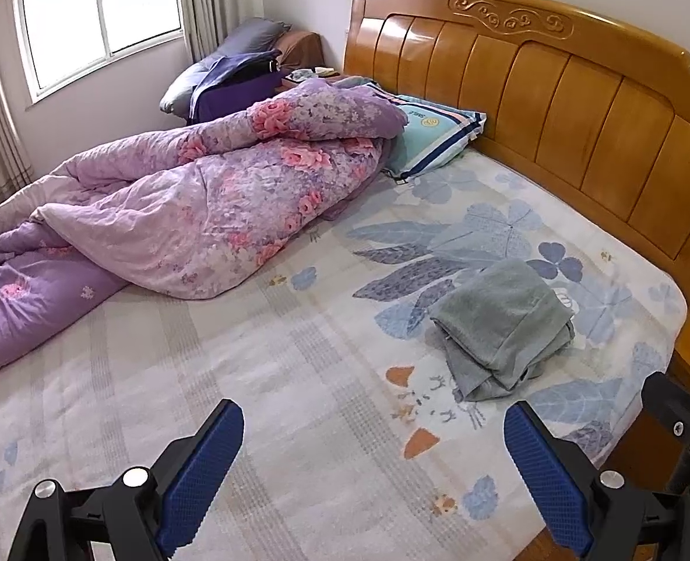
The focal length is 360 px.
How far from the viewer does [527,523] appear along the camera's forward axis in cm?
40.8

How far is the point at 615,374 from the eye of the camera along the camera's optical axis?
55.8 centimetres

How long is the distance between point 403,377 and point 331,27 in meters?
2.092

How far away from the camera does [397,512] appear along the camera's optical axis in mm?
443

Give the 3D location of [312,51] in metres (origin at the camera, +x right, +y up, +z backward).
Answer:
(-0.233, 1.480, -1.975)

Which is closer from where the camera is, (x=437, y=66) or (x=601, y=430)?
(x=601, y=430)

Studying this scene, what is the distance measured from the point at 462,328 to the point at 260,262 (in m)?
0.466

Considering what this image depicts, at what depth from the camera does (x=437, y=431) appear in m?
0.534

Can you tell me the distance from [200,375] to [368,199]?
64.6cm

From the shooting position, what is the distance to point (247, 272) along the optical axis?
0.791 m

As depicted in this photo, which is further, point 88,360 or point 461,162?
point 461,162

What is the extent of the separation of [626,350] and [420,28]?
4.332ft

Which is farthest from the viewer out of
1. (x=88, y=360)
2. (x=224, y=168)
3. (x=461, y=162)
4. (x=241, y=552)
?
(x=461, y=162)

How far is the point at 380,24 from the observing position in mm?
1312

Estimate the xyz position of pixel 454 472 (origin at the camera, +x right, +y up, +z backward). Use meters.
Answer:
(0.167, -0.296, -0.481)

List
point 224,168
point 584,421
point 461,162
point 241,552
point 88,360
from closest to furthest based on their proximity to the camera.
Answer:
point 241,552, point 584,421, point 88,360, point 224,168, point 461,162

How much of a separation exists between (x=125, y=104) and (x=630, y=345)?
3.422 m

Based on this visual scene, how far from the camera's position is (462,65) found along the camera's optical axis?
1.059 m

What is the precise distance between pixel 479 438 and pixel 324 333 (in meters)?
0.346

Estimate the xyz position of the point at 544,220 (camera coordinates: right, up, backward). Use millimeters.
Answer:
(547, 178, -878)

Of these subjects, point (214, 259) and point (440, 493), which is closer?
point (440, 493)

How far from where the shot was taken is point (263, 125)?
0.867 m

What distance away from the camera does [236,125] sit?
88.6 cm
